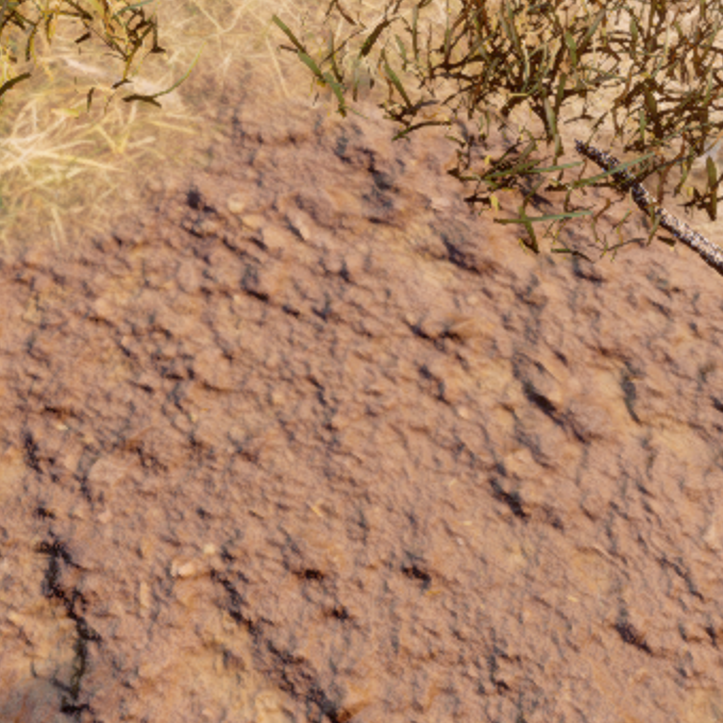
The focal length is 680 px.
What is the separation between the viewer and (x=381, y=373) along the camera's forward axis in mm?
2708

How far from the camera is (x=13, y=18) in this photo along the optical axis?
3.26 m

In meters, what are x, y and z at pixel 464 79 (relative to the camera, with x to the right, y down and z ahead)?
(0.52, -1.46, 3.49)

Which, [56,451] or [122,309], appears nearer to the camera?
[56,451]

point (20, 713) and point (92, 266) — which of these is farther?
point (92, 266)

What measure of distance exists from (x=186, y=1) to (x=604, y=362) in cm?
284

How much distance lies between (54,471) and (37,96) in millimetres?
1895

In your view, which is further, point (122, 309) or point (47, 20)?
point (47, 20)

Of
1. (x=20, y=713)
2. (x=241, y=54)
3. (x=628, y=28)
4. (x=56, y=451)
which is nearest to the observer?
(x=20, y=713)

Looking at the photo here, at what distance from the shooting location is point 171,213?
289 cm

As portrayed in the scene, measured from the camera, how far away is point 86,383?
243 cm

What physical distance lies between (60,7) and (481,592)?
342 cm

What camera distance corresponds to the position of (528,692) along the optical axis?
2.22 m

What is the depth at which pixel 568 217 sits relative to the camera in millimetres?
3072

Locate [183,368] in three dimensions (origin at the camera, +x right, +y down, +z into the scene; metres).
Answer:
(-0.68, 0.02, 2.54)

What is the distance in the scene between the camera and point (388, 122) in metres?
3.39

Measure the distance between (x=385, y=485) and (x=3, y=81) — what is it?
103 inches

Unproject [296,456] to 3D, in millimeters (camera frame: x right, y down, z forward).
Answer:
(-243, 334, 2461)

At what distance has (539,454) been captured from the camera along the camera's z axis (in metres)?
2.66

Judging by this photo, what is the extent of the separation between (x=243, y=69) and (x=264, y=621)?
2645mm

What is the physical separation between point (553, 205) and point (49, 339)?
2353mm

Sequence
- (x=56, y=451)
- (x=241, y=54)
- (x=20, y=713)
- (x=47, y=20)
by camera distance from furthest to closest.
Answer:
(x=241, y=54) > (x=47, y=20) > (x=56, y=451) > (x=20, y=713)

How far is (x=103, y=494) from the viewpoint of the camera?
7.38 feet
